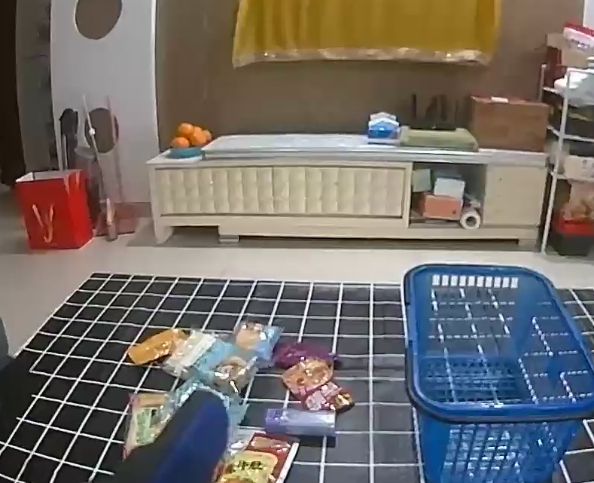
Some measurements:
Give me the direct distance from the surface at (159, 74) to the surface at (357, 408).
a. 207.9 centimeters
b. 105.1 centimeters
a
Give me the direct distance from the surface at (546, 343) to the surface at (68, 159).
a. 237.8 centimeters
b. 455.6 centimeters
a
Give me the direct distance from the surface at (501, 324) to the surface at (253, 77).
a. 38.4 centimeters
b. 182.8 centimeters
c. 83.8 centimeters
b
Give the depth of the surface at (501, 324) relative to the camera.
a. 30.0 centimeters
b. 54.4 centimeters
b
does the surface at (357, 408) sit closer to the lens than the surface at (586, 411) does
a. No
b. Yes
a
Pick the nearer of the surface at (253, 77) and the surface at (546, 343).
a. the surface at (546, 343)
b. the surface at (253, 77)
a
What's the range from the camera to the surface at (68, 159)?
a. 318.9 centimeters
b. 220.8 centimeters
b
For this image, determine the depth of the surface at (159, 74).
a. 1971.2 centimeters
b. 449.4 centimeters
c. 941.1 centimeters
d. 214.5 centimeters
d
